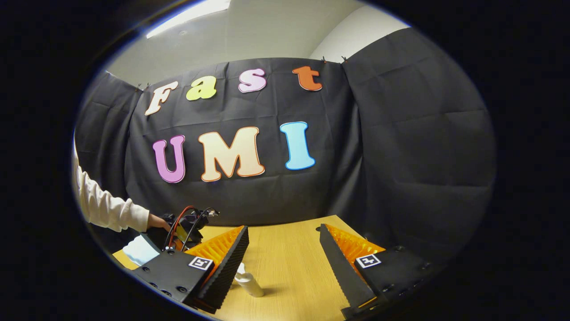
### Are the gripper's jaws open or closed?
The gripper's jaws are wide open.

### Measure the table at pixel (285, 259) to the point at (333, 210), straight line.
Approximately 20.1 inches.

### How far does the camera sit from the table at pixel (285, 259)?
Approximately 18.5 inches.

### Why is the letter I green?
It isn't green; it's light blue.

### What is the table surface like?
It is a light yellowish-brown, wood-look surface.

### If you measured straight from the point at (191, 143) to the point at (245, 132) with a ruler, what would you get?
Approximately 13.9 inches.

